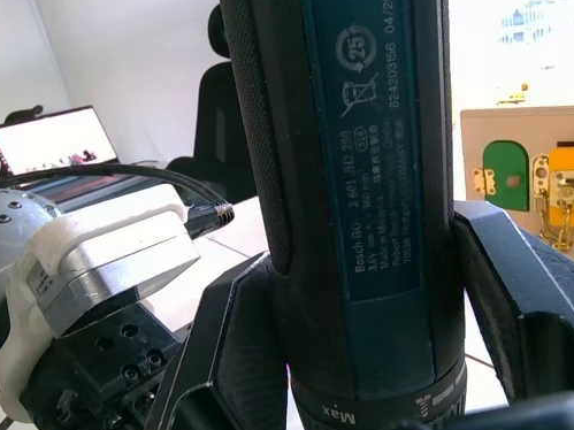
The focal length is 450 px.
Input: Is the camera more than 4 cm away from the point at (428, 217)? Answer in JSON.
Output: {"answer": true}
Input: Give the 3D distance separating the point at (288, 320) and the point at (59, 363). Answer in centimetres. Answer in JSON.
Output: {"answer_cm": 11.5}
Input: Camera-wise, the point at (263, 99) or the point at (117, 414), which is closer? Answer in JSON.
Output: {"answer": "point at (263, 99)"}
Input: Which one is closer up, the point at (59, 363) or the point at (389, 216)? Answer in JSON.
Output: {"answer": "point at (389, 216)"}
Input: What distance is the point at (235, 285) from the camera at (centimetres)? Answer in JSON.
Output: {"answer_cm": 8.0}
